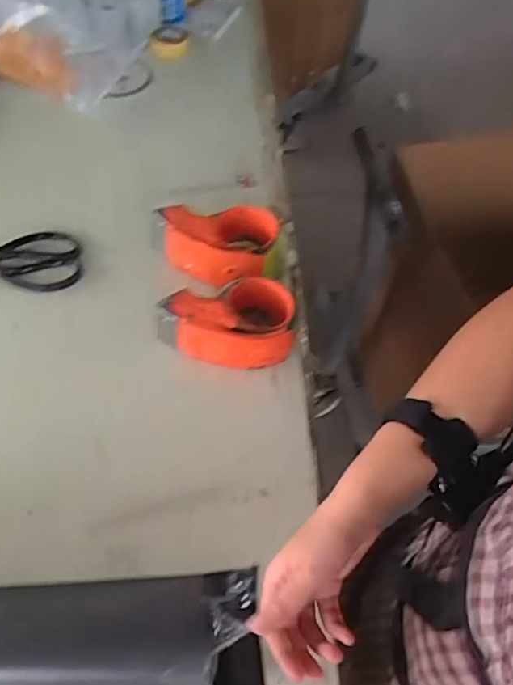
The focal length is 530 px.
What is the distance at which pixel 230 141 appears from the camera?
1046 mm

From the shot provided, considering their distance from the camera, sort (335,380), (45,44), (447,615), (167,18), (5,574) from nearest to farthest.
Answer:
(447,615) < (5,574) < (45,44) < (167,18) < (335,380)

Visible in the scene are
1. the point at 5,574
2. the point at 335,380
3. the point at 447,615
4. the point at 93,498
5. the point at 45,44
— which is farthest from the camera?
the point at 335,380

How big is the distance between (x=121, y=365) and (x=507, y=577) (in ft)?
1.563

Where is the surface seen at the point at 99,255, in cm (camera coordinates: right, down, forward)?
(-21.1, -10.8, 72.4)

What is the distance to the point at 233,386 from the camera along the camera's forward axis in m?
0.632

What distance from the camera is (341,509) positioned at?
1.265 feet

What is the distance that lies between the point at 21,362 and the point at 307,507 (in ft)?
1.280

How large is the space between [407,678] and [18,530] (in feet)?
1.234

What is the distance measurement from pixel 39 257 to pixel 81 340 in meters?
0.138

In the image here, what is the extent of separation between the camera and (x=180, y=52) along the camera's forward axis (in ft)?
3.782

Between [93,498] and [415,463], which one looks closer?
[415,463]

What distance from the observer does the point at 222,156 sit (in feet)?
3.507

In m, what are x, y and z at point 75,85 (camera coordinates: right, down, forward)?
(-0.333, -0.445, 1.040)

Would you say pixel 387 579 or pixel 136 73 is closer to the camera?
pixel 387 579

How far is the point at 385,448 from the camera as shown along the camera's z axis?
40.8 cm

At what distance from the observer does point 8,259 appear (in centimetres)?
70.6

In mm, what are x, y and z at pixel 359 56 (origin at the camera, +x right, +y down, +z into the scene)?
(430, -1207, 2701)

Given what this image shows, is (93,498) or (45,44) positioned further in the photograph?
(45,44)

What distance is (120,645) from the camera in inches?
14.45

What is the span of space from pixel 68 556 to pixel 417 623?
317 mm

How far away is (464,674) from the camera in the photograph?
1.141 feet

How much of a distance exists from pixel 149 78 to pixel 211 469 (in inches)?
32.40
